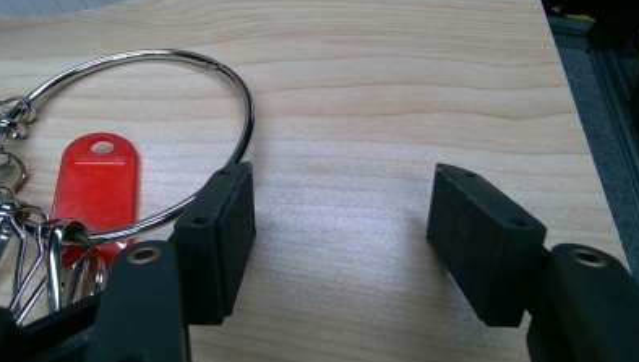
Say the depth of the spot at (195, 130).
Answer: About 13 centimetres.
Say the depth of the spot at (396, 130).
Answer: About 13 centimetres.
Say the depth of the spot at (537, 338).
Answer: About 6 centimetres.
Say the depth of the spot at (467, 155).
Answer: About 12 centimetres.
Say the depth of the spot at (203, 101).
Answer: About 13 centimetres.
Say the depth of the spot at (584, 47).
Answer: About 118 centimetres.
